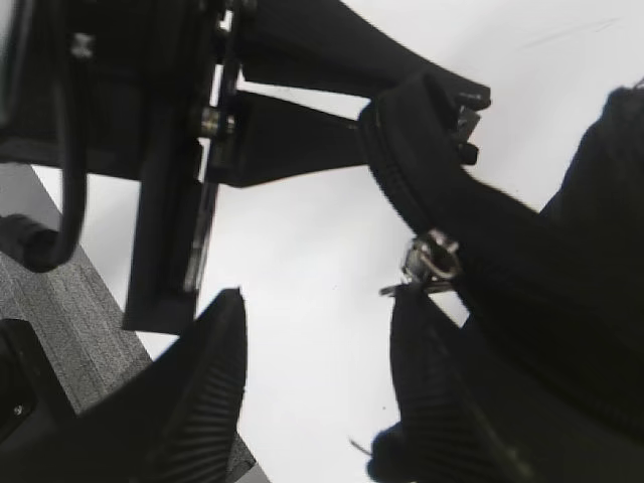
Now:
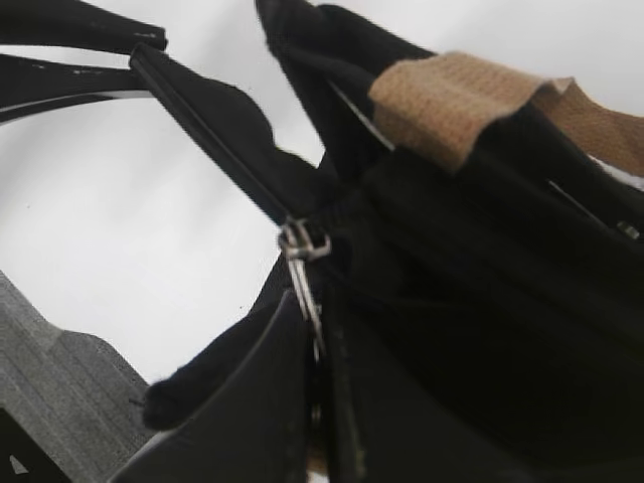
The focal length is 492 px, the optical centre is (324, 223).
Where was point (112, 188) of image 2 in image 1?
[263, 250]
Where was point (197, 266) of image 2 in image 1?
[344, 349]
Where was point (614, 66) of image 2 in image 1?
out of view
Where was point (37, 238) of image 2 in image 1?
hidden
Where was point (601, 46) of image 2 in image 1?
out of view
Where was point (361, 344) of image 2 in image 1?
on the gripper
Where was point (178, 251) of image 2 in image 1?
[325, 328]
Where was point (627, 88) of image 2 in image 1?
out of view
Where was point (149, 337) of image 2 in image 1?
[278, 419]
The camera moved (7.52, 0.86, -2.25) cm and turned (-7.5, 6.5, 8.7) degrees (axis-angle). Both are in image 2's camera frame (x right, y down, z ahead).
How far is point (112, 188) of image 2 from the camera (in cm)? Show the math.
Same point in image 1: (263, 250)
Lens distortion: small
Without the rotation = (263, 250) rotated by (7.5, -6.5, -8.7) degrees = (205, 199)
Disparity in x = 205 − 112 = 93 px
Pixels from centre = 205 − 324 = -119 px
Depth = (focal length × move right − pixels from centre × move ahead) ÷ disparity = (492 × 7.52 − (-119) × (-2.25)) ÷ 93 = (3699.84 − 267.75) ÷ 93 = 3432.09 ÷ 93 = 36.9 cm
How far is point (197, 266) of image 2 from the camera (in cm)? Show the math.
Same point in image 1: (344, 349)
Lens distortion: small
Without the rotation = (344, 349) rotated by (7.5, -6.5, -8.7) degrees = (302, 282)
Disparity in x = 302 − 197 = 105 px
Pixels from centre = 302 − 324 = -22 px
Depth = (focal length × move right − pixels from centre × move ahead) ÷ disparity = (492 × 7.52 − (-22) × (-2.25)) ÷ 105 = (3699.84 − 49.5) ÷ 105 = 3650.34 ÷ 105 = 34.8 cm
